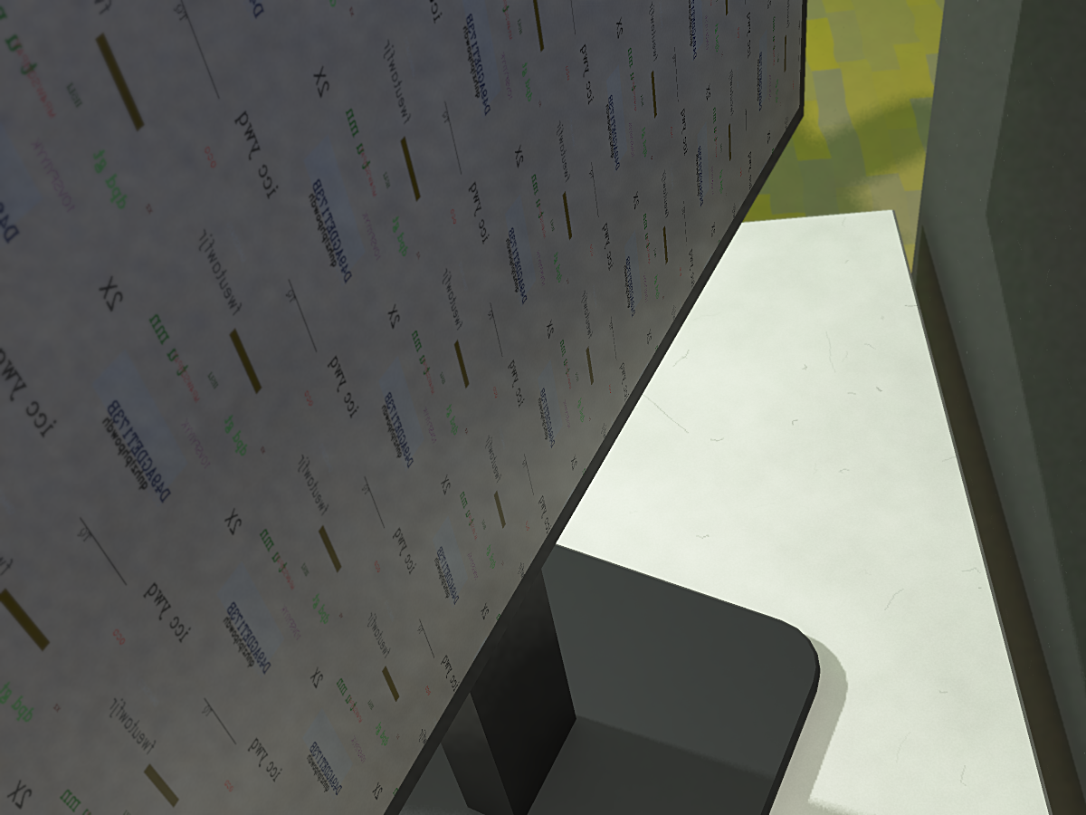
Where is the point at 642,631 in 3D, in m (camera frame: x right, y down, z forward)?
(0.046, 0.104, 0.563)

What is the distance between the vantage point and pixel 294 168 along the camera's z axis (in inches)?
9.61

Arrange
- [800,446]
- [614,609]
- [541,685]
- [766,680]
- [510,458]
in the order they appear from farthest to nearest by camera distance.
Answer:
[800,446] > [614,609] > [766,680] > [541,685] > [510,458]

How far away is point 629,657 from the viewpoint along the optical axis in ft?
1.820

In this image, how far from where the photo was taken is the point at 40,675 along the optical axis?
0.217 metres

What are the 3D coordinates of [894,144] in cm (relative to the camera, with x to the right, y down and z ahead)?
(59.9, -44.8, 207.6)

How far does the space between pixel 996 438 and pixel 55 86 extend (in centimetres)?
52.5

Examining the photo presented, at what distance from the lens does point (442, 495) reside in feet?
1.118

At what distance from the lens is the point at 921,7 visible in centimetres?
234.2

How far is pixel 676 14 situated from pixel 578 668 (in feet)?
0.960

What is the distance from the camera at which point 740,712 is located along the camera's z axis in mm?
530

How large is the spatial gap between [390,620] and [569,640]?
24.4cm

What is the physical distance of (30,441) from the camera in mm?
201

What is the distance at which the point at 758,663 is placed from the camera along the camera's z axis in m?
0.544

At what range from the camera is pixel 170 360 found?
22.6 cm

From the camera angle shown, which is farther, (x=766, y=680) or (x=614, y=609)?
(x=614, y=609)

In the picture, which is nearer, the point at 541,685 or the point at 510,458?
the point at 510,458

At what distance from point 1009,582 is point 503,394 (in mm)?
358

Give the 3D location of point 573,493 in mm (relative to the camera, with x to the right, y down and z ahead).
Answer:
(11, 31, 434)

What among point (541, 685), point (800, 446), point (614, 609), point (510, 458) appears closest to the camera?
point (510, 458)

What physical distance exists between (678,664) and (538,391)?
0.706ft

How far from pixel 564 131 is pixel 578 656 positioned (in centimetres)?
28.5
